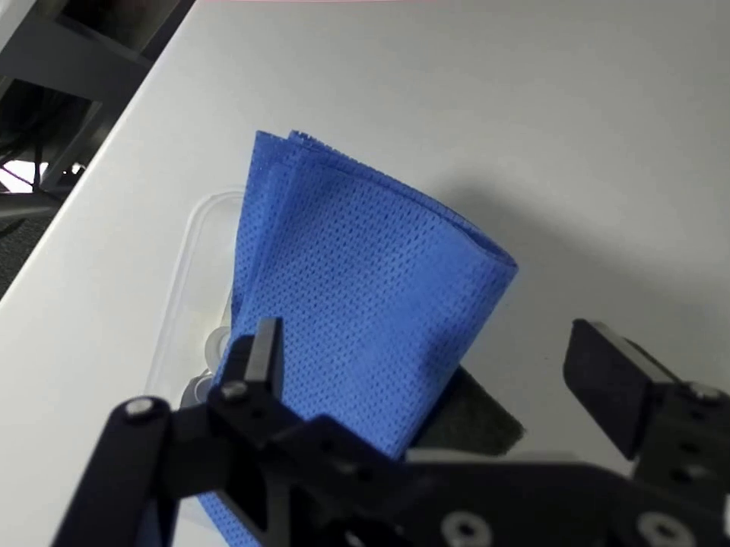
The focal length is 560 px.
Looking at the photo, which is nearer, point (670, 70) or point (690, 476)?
point (690, 476)

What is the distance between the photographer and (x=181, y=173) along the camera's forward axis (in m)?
0.303

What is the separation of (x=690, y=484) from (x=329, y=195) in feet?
0.541

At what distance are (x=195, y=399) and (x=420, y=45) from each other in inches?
9.10

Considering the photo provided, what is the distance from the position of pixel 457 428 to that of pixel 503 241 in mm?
131

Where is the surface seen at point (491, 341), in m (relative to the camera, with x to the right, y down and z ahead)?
(0.069, 0.037, 0.309)

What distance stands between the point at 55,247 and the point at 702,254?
0.354 meters

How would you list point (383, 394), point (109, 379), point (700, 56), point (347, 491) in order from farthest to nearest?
point (109, 379), point (700, 56), point (383, 394), point (347, 491)

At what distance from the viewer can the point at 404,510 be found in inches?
3.09

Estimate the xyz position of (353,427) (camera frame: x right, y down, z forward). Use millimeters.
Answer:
(-5, 63, 226)

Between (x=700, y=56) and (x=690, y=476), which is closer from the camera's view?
(x=690, y=476)

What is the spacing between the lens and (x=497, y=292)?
0.186 metres

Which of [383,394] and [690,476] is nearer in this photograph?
[690,476]

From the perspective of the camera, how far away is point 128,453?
0.308 feet

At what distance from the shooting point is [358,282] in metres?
0.235

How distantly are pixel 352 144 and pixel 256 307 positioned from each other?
10.2cm

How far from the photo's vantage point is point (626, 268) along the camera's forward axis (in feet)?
0.984

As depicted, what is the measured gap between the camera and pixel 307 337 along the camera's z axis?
25.0cm

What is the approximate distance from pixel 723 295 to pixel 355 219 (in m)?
0.204

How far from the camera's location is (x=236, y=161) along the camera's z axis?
300 mm

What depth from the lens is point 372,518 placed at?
0.078 metres

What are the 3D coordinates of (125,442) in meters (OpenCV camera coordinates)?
(-0.043, 0.030, 0.097)

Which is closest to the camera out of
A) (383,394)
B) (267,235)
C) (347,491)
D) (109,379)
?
(347,491)
